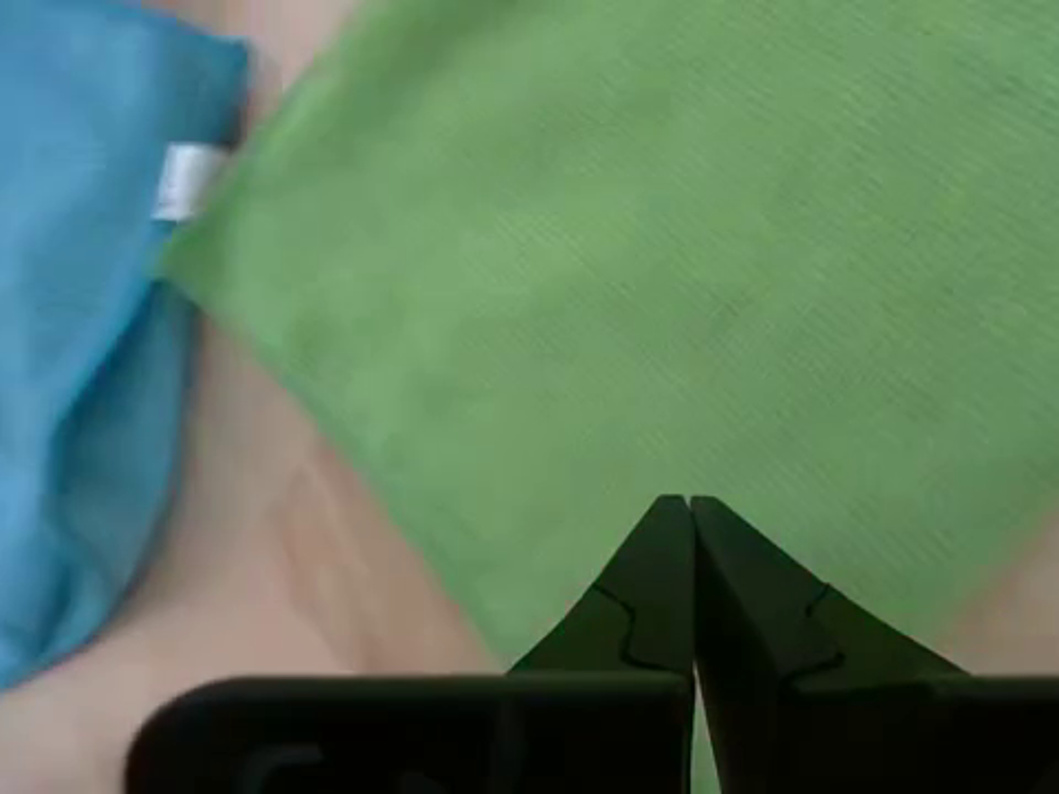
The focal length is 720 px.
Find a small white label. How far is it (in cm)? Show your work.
Location: (190, 181)
Edge pixels: (182, 223), (198, 143)
Apparent size = √((198 − 182)² + (223 − 143)²) = 82 px
Real size ≈ 2.3 cm
Distance = focal length × real size / apparent size = 720 × 2.3 / 82 = 20.2 cm
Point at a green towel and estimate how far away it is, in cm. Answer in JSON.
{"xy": [768, 263], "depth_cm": 13.9}
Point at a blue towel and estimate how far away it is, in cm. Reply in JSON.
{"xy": [40, 331], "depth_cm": 18.6}
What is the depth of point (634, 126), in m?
0.155
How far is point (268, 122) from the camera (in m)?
0.198
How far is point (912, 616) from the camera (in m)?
0.126
